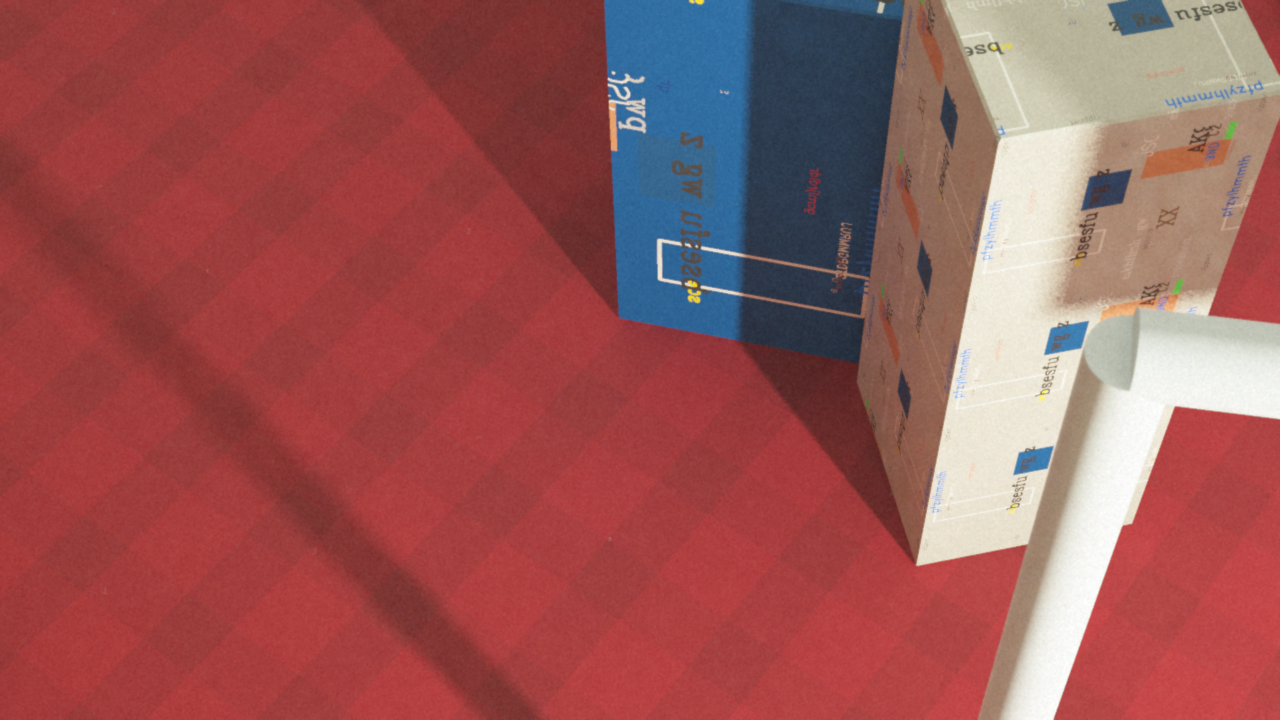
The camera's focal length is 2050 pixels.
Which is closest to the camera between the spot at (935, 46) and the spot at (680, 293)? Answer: spot at (935, 46)
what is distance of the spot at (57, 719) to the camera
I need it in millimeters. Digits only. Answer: 613
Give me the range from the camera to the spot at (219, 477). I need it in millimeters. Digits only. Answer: 659
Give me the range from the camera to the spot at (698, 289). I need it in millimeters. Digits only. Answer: 666
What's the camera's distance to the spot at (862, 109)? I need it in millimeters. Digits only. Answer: 576
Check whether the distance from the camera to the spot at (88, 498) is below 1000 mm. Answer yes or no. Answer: yes
